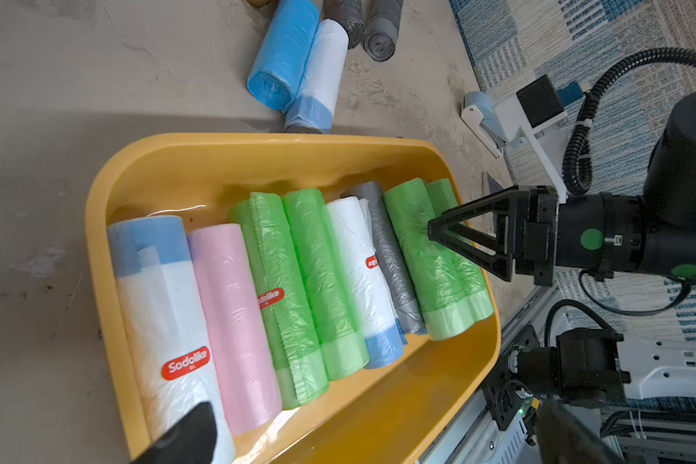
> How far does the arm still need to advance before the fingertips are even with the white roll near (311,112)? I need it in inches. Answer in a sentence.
Looking down the gripper's axis, the fingertips are behind the white roll near (311,112) by 10.4 inches.
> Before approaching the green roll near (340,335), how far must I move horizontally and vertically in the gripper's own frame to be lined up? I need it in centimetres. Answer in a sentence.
It's 3.1 centimetres to the left and 10.5 centimetres down in the gripper's frame.
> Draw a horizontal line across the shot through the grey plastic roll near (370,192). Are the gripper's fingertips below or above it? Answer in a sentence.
The gripper's fingertips appear below the grey plastic roll near (370,192) in the shot.
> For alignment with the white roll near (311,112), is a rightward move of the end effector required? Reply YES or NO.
NO
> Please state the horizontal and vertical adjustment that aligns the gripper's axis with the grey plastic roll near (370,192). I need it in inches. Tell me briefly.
It's 0.3 inches to the left and 1.3 inches down.
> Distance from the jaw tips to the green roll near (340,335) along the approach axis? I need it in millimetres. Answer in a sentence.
The gripper's remaining advance to be level with the green roll near (340,335) is 138 millimetres.
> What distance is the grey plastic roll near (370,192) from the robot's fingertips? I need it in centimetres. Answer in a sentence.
The grey plastic roll near (370,192) is located 25.3 centimetres from the end effector's fingertips.
